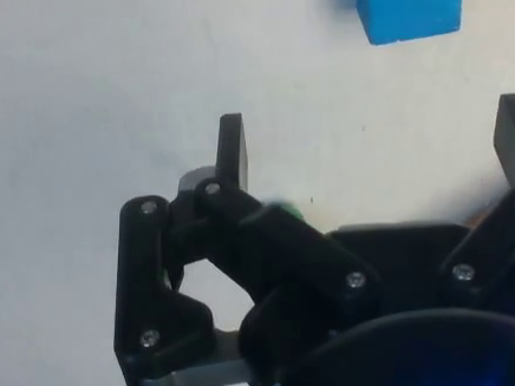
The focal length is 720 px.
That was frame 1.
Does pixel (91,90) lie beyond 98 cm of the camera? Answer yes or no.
No.
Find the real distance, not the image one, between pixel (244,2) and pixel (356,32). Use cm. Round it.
7 cm.
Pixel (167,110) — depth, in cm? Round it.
47 cm.
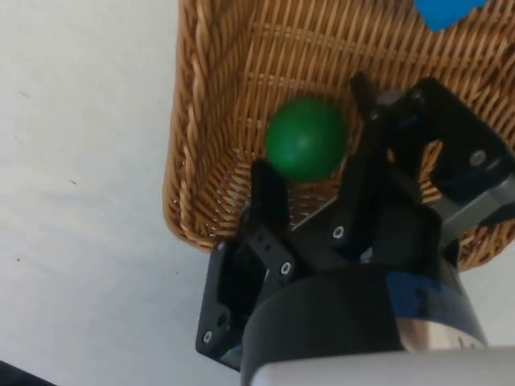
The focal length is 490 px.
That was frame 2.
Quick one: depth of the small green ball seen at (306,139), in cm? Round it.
23 cm.
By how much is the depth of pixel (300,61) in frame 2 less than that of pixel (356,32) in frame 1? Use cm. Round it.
19 cm.
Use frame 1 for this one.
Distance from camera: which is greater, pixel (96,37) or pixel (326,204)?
Pixel (326,204).
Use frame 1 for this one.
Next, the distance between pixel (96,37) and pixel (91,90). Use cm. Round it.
4 cm.
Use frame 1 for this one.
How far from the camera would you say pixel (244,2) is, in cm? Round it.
43 cm.
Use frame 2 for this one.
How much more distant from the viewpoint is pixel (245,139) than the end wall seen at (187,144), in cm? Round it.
6 cm.
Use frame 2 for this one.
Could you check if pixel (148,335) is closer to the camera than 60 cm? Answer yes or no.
Yes.
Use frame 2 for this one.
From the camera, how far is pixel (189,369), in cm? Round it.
52 cm.
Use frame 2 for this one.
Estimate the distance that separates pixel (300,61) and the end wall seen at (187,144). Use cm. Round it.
8 cm.
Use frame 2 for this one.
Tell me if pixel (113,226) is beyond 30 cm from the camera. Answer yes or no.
Yes.
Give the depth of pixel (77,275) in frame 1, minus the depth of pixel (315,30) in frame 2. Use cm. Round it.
31 cm.
